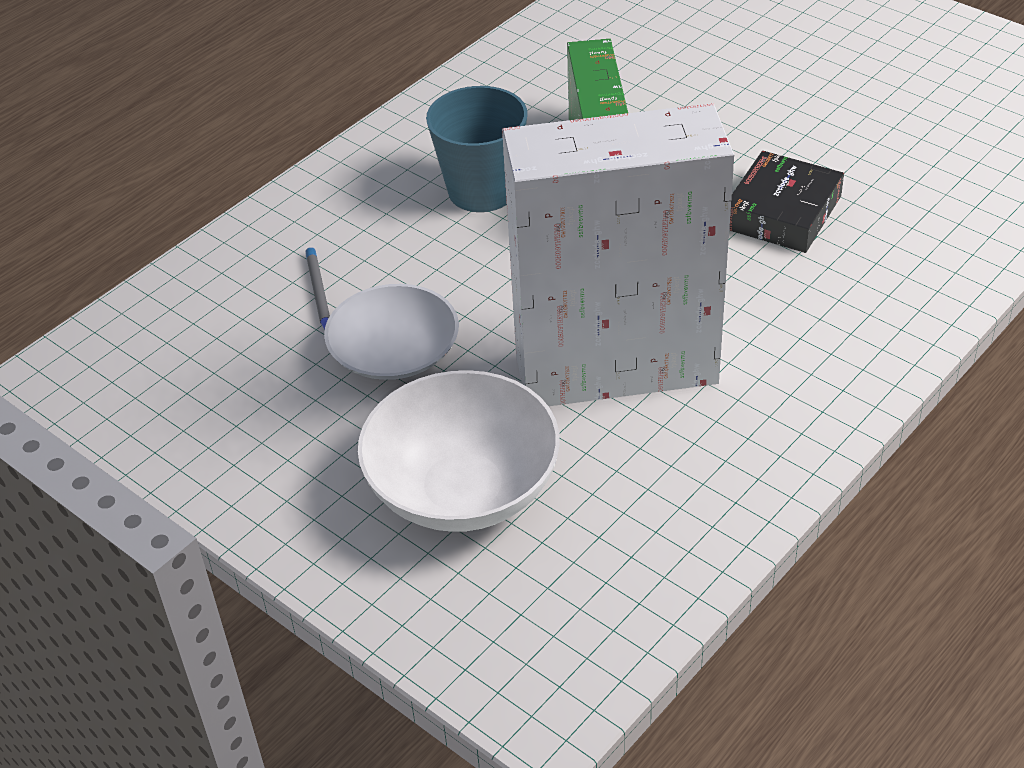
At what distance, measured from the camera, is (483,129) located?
4.625ft

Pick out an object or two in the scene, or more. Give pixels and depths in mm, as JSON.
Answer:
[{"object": "box", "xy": [619, 251], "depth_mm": 1119}, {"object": "cup", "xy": [474, 162], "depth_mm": 1343}]

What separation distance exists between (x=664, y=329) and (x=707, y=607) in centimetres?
22.0

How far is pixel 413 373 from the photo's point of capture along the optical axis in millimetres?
1225

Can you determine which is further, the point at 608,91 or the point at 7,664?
the point at 608,91

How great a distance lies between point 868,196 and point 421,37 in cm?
204.3

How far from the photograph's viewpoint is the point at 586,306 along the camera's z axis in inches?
45.37

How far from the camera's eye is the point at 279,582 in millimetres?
1112

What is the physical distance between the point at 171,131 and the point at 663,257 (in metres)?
2.148

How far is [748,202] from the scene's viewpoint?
52.91 inches

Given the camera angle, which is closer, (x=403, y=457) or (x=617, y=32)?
(x=403, y=457)

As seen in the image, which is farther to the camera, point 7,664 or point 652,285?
point 652,285

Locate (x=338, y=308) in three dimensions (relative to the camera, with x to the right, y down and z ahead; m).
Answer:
(-0.141, -0.061, 1.277)

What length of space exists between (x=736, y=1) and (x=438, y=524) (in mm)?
773

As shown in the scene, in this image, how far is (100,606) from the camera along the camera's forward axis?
0.608 metres

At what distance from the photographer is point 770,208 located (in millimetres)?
1337

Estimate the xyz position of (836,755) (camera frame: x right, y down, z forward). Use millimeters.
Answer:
(422, 483, 2045)

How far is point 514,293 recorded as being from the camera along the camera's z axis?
1.193 meters
